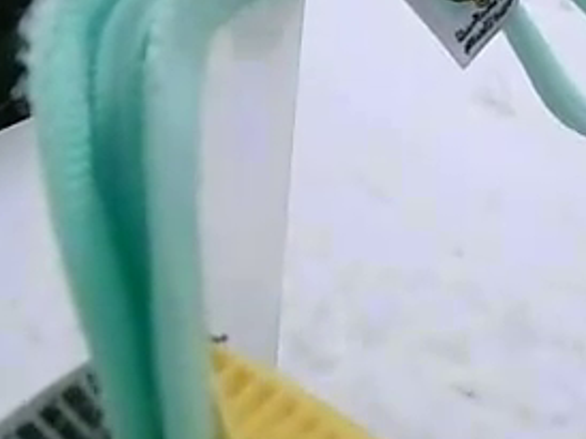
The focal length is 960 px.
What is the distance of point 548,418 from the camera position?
35.2 cm

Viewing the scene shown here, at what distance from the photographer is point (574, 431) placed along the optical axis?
1.136ft

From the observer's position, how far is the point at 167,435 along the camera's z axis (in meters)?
0.11

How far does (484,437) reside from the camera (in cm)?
35.0

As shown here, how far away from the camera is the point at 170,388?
4.41 inches
